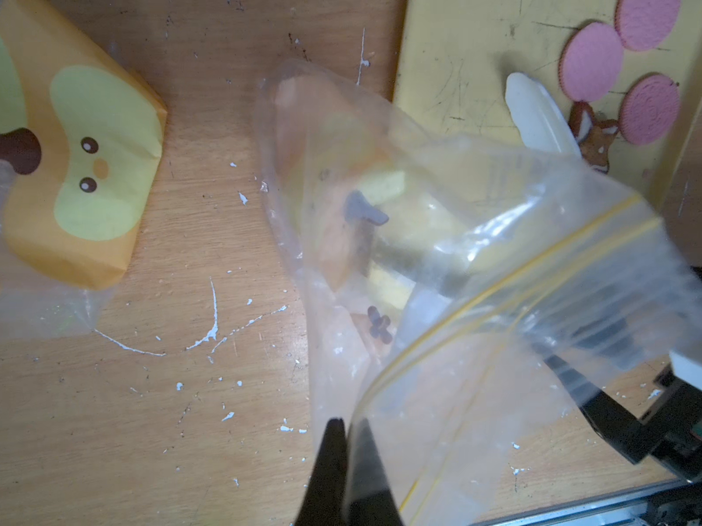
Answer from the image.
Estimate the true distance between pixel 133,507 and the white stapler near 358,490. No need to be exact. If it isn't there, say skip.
skip
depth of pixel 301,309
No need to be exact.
The depth is 9in.
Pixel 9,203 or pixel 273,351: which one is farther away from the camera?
Pixel 273,351 sits farther back.
